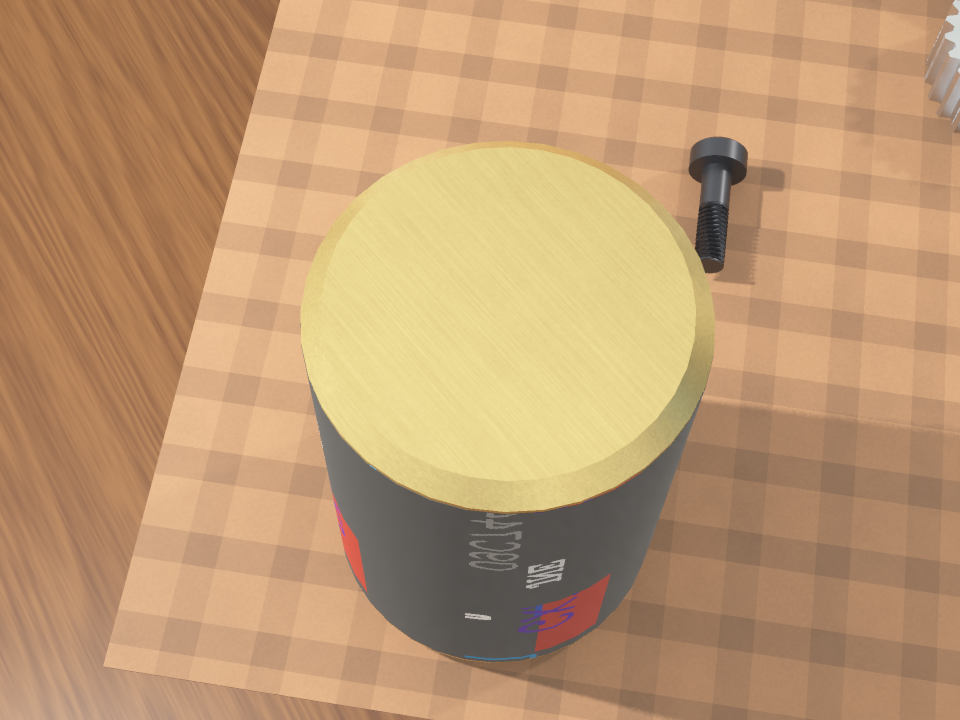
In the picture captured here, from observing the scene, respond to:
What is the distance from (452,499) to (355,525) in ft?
0.178

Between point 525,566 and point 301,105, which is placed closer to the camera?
point 525,566

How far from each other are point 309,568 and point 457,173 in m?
0.122

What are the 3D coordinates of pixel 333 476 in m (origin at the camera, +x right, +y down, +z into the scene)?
(-0.029, 0.023, 0.299)

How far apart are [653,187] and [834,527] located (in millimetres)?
103

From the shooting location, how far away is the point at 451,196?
0.278 meters

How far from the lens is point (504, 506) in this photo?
256 mm

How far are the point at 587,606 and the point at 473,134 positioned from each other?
5.77 inches

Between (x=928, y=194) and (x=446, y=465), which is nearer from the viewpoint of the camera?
(x=446, y=465)

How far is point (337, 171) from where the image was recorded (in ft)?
1.343

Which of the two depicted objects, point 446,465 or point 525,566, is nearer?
point 446,465

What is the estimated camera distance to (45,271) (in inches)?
44.72

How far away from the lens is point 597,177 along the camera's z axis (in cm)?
28.0

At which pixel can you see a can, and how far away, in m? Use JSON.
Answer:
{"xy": [503, 390], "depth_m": 0.262}

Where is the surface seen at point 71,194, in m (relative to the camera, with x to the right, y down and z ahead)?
(-0.311, -0.126, 1.165)

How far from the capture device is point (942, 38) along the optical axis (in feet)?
1.361

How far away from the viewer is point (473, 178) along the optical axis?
11.02 inches

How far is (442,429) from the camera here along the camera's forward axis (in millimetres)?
259
